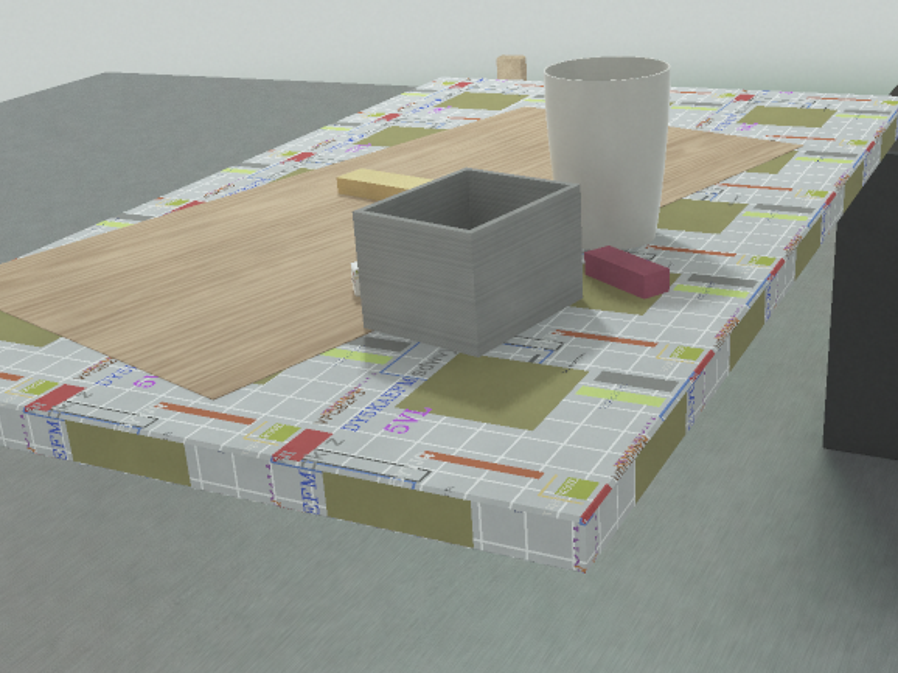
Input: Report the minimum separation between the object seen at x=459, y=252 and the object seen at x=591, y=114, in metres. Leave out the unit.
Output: 0.072
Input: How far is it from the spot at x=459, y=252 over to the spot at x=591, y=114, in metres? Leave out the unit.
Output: 0.186
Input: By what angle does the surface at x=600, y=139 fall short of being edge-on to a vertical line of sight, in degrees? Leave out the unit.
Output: 4
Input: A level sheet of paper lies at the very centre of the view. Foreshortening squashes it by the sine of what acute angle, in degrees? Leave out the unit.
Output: 22
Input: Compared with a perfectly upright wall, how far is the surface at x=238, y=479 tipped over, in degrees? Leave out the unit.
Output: 0
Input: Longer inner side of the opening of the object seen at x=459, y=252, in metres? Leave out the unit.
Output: 0.099
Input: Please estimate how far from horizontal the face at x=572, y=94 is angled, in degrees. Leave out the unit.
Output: 89
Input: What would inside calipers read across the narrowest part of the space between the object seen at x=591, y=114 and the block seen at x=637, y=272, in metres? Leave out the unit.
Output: 0.030
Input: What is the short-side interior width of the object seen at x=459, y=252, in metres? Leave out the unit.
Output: 0.079
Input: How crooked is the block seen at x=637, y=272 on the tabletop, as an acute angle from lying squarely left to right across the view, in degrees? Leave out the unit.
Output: 58
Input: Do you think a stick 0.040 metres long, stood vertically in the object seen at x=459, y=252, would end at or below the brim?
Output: Yes
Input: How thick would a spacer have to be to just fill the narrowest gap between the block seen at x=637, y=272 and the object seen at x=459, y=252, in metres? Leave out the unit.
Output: 0.028
